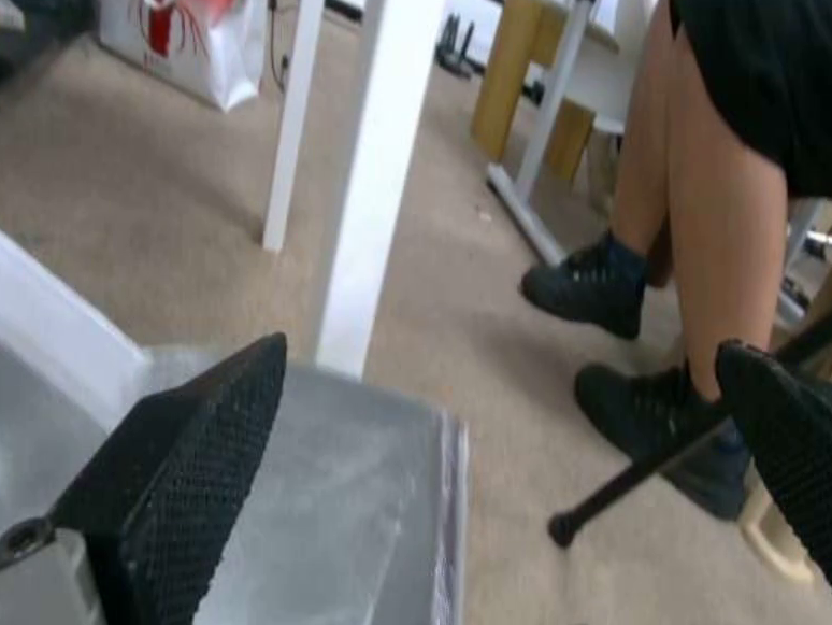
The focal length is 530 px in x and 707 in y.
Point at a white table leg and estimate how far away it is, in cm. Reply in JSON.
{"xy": [375, 166], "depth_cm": 27.9}
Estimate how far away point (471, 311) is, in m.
0.98
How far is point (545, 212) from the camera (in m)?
1.64
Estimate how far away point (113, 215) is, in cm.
76.8
